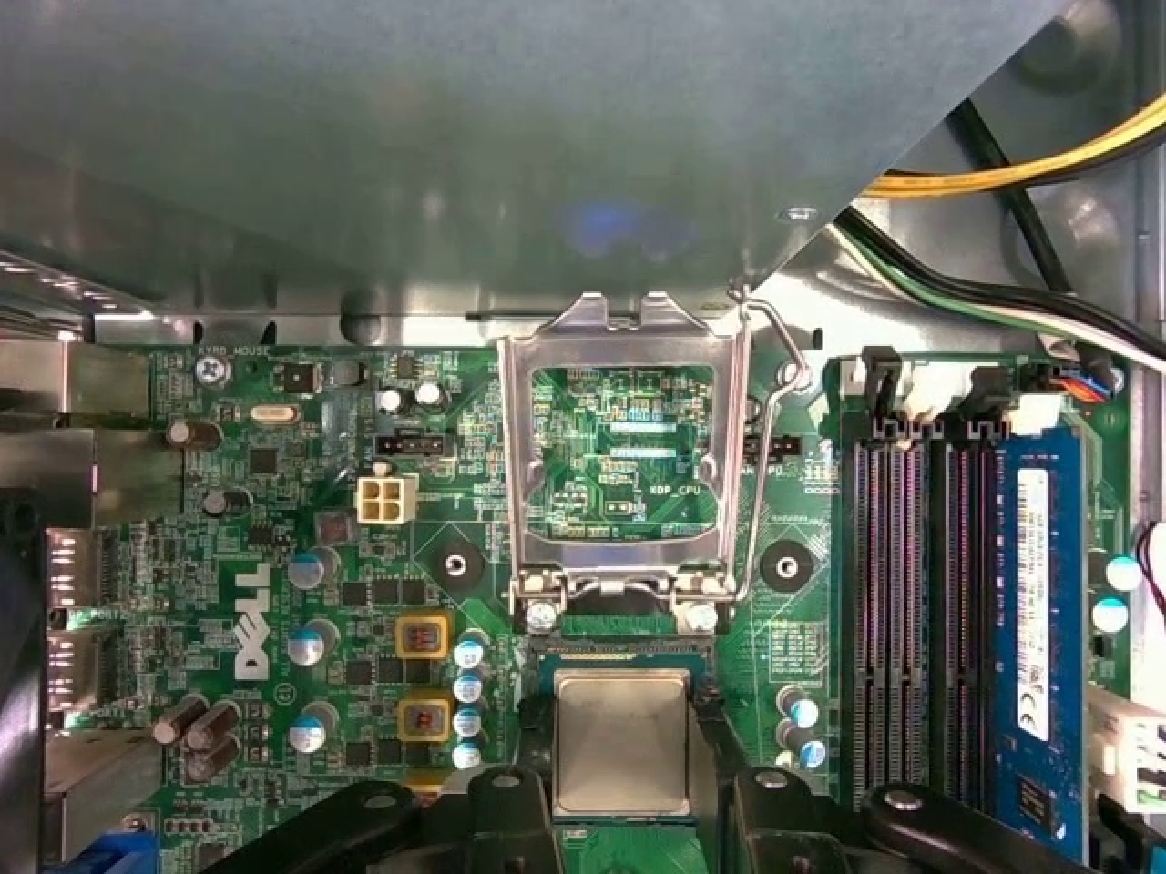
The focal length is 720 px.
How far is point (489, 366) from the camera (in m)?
0.165
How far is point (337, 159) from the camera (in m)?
0.081
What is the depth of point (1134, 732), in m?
0.141
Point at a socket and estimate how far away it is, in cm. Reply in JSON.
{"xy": [620, 652], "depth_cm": 15.8}
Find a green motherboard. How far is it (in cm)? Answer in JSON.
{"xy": [365, 545], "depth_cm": 16.3}
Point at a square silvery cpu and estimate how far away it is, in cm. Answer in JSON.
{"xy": [622, 740], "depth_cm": 15.4}
